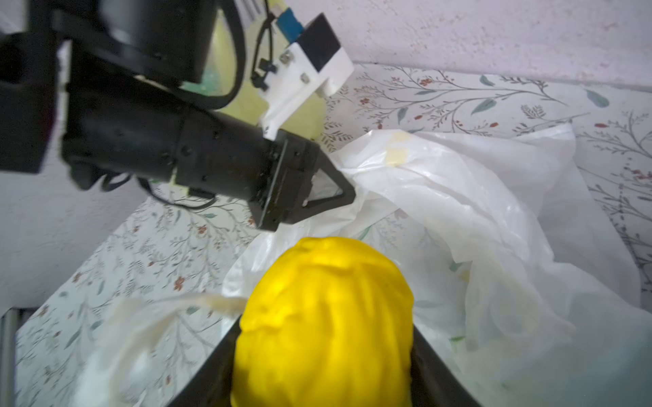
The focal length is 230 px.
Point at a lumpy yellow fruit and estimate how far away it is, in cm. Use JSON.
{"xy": [324, 344], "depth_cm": 6.4}
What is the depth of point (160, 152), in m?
0.13
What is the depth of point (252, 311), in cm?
7.5
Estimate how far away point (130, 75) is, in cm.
12.5
